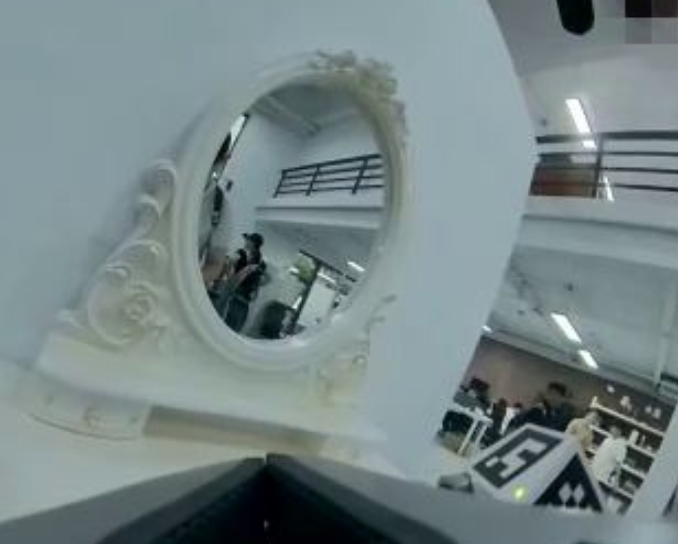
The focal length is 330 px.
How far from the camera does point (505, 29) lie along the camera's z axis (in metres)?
3.760

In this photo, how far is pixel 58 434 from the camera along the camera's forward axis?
1.025 feet

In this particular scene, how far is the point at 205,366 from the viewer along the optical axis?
57.1 centimetres

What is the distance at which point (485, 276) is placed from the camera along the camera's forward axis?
1163 millimetres

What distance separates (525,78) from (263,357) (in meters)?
5.423

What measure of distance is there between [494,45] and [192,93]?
109.6 cm

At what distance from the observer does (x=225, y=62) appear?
0.529 metres

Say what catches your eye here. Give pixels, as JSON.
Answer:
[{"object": "oval mirror", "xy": [287, 234]}]

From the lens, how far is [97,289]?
1.415ft

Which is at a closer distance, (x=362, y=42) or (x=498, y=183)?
(x=362, y=42)

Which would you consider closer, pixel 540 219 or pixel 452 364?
pixel 452 364

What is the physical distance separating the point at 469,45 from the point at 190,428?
129.0 cm

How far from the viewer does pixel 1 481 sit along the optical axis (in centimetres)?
19.3

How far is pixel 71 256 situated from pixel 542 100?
5.756 meters

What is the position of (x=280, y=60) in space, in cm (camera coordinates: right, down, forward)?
(-9.4, -39.8, 56.3)

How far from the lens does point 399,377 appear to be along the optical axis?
944 millimetres

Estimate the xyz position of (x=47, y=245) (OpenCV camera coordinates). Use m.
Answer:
(-0.467, -0.051, 0.409)

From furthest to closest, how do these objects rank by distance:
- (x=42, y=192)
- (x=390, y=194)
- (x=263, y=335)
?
(x=390, y=194), (x=263, y=335), (x=42, y=192)
